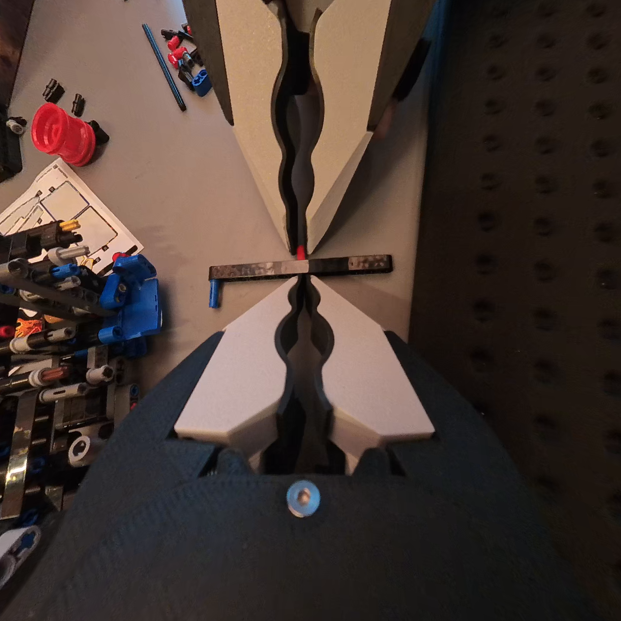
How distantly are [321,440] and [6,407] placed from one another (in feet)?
0.430

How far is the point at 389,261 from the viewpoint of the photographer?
0.144m

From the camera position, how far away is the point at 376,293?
0.483 ft

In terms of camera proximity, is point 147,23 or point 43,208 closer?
point 43,208

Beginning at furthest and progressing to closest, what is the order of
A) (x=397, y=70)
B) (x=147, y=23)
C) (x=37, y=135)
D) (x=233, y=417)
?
(x=147, y=23)
(x=37, y=135)
(x=397, y=70)
(x=233, y=417)

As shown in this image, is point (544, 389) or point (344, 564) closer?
point (344, 564)

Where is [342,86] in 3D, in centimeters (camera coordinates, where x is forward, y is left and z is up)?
(10.4, -1.2, 8.6)

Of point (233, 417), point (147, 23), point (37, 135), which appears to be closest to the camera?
point (233, 417)

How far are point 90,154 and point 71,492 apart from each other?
0.206 meters

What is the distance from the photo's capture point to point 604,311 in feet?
0.371

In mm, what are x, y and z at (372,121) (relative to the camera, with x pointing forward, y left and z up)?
(108, -24, 75)

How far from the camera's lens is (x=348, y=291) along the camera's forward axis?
0.149 m

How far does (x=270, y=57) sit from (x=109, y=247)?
0.145 m

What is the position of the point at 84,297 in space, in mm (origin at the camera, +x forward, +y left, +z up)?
(131, 111, 6)

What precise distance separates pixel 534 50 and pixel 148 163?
23.5 centimetres

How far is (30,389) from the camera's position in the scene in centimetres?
10.7

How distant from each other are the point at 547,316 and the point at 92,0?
0.410m

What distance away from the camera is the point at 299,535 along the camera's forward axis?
4.5cm

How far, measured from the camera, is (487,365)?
11.4 cm

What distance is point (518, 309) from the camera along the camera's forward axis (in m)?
0.118

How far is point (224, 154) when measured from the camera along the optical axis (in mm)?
179

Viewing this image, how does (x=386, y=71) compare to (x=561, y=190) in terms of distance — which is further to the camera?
(x=561, y=190)

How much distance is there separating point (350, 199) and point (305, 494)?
0.150 meters
